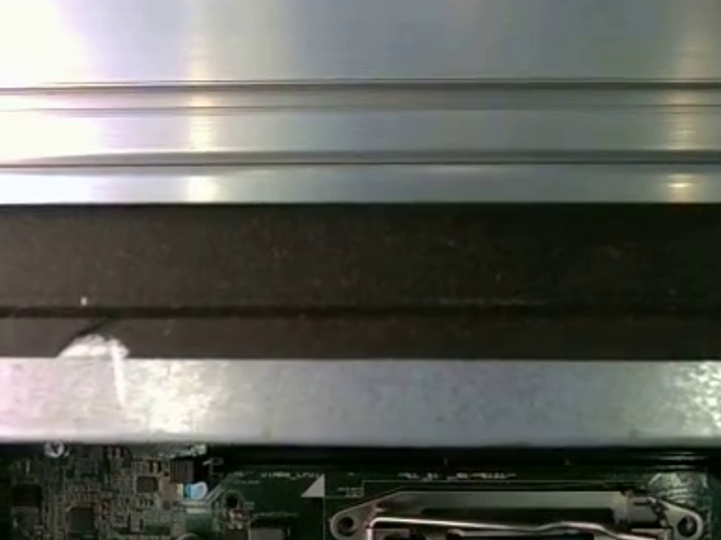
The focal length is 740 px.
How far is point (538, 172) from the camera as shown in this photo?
22.9cm

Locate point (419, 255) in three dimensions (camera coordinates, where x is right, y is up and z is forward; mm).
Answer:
(4, 1, 55)

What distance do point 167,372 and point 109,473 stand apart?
169 mm

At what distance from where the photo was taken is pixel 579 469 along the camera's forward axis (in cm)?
20.2

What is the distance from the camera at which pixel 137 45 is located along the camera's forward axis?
9.16 inches

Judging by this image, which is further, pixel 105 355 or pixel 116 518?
pixel 116 518

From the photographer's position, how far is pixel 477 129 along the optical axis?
0.229 metres

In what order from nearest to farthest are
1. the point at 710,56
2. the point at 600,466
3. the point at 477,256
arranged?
the point at 477,256
the point at 600,466
the point at 710,56

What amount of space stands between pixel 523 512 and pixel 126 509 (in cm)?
11.1

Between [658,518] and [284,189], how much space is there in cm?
14.6

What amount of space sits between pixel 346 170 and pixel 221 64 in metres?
0.051

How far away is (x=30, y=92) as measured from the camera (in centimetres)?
23.6

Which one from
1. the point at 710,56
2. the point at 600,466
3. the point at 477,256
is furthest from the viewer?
the point at 710,56

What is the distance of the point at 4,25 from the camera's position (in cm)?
23.4

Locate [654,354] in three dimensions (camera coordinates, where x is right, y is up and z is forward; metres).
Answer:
(0.022, -0.006, 0.055)

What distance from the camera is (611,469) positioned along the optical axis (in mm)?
201

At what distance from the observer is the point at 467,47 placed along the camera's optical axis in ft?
0.745

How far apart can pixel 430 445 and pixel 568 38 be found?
0.645 feet

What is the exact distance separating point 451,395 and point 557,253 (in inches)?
0.53

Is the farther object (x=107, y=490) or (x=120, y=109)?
(x=120, y=109)

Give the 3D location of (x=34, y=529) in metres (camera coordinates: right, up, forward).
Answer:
(-0.092, -0.074, 0.210)

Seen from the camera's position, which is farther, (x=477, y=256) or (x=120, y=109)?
(x=120, y=109)

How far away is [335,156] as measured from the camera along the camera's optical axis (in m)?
0.233
